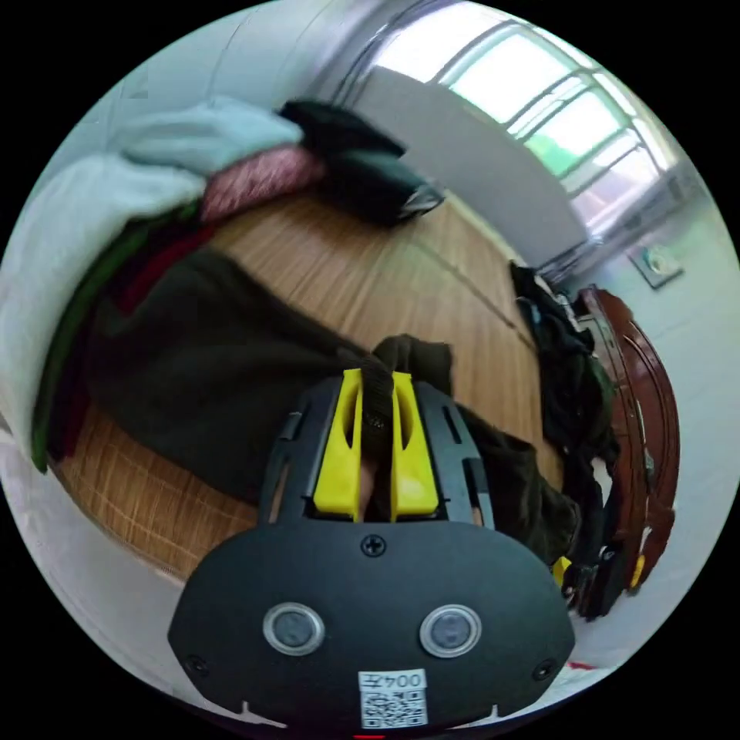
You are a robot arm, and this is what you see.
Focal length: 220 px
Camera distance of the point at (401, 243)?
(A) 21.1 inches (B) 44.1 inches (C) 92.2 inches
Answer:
A
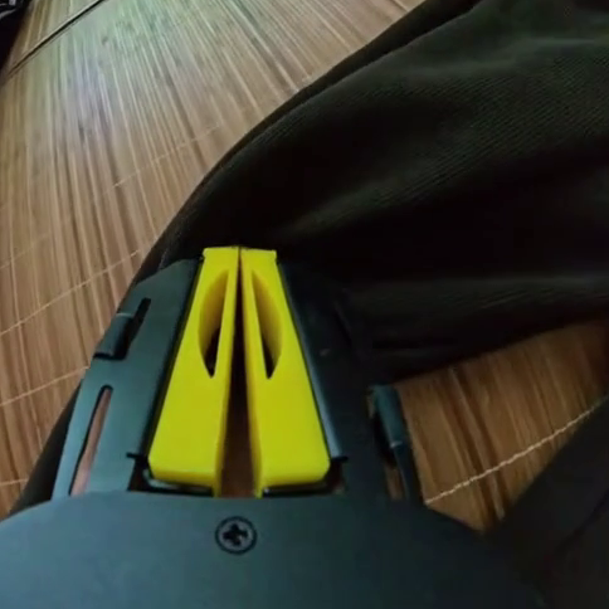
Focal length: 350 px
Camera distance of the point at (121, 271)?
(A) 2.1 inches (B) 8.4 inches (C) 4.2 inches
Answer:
B
